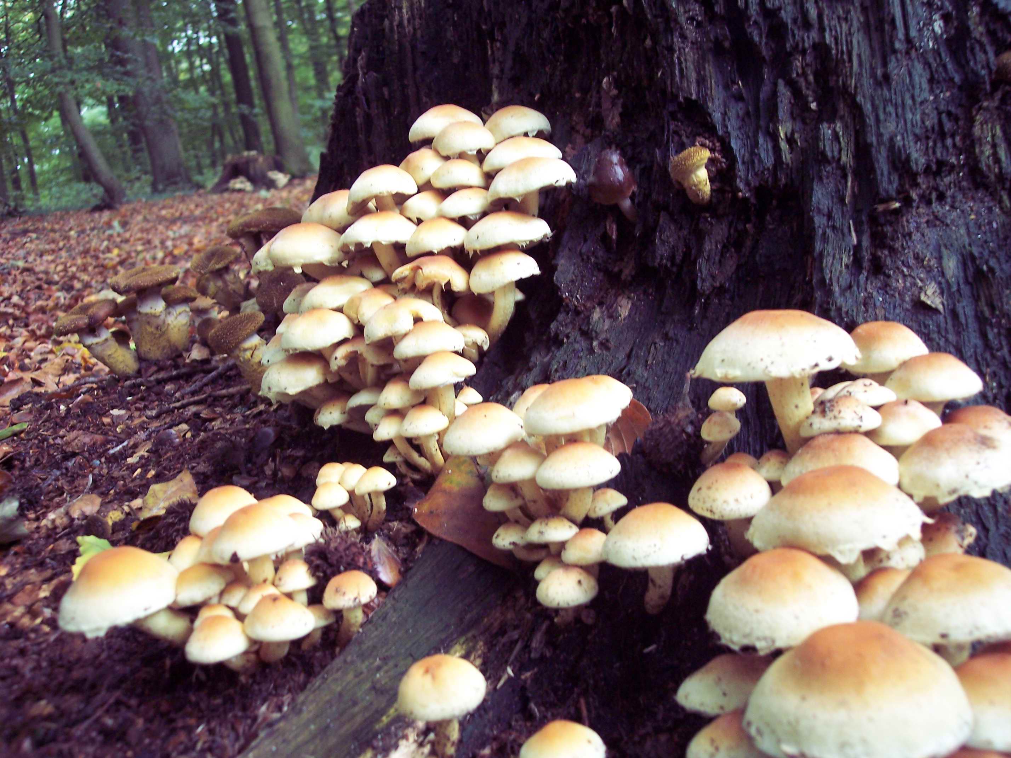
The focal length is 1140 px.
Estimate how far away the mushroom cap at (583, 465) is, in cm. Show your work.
Endpoints: (535, 477), (620, 465)
Actual size ≈ 3.6 cm
Size in the image = √((620 - 535)² + (477 - 465)²) = 86 px
Depth = focal length · actual size / size in the image = 1140 · 3.6 / 86 = 47.7 cm
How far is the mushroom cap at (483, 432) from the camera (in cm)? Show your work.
Endpoints: (442, 441), (522, 421)
Actual size ≈ 3.7 cm
Size in the image = √((522 - 442)² + (441 - 421)²) = 82 px
Depth = focal length · actual size / size in the image = 1140 · 3.7 / 82 = 51.4 cm
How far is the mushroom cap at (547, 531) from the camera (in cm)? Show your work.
Endpoints: (523, 536), (579, 528)
Actual size ≈ 2.3 cm
Size in the image = √((579 - 523)² + (536 - 528)²) = 57 px
Depth = focal length · actual size / size in the image = 1140 · 2.3 / 57 = 46.0 cm
